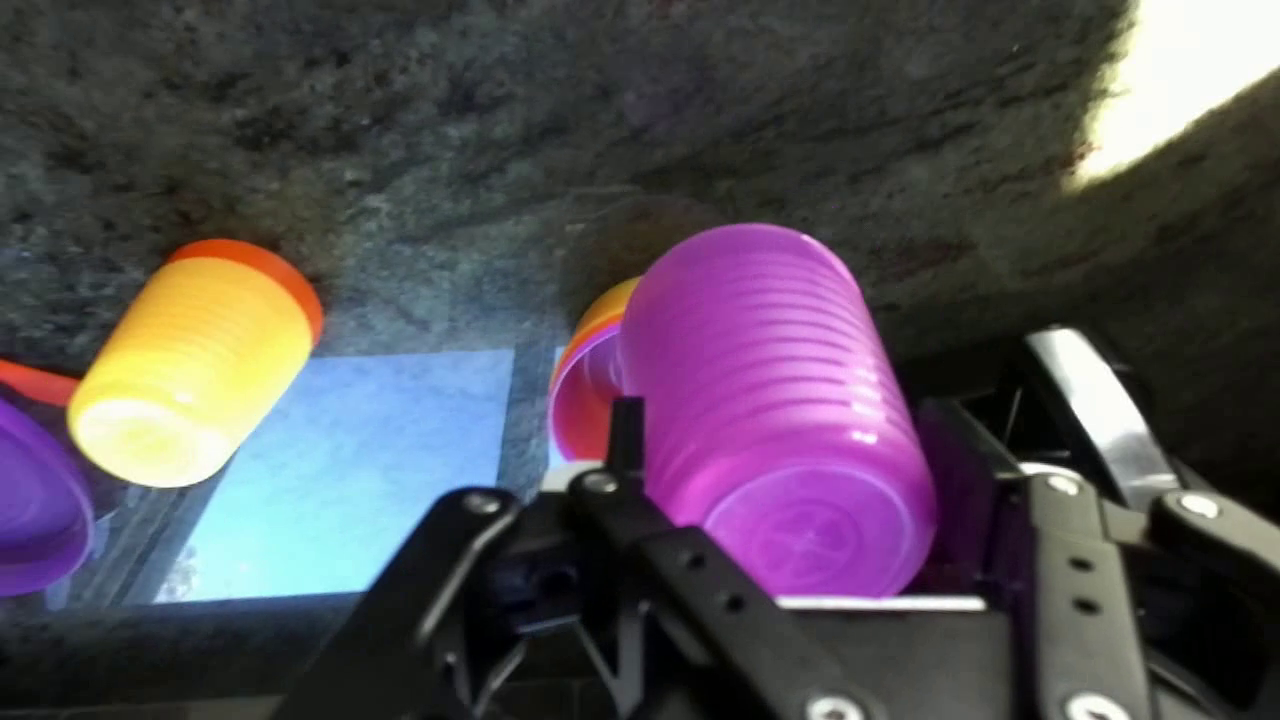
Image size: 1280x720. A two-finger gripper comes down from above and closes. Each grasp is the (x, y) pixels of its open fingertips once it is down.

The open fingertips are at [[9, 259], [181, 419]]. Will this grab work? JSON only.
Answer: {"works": false, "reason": "finger_hits_object"}

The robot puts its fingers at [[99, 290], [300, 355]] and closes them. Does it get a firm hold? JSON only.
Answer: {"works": false, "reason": "slips"}

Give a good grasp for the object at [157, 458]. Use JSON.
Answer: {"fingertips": [[79, 328], [281, 430]]}

